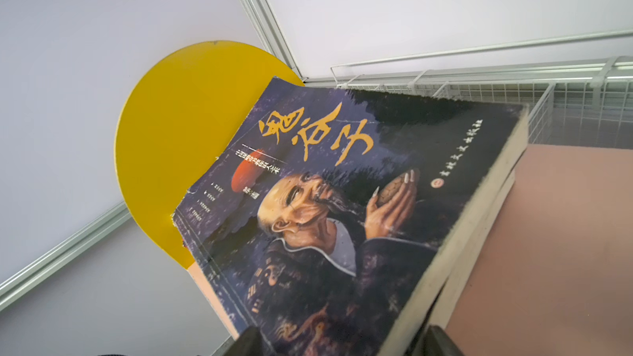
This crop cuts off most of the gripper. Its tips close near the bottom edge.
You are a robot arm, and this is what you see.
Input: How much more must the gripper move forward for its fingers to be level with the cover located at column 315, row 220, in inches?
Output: I'd say 1.7 inches.
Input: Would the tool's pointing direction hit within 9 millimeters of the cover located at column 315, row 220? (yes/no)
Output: No
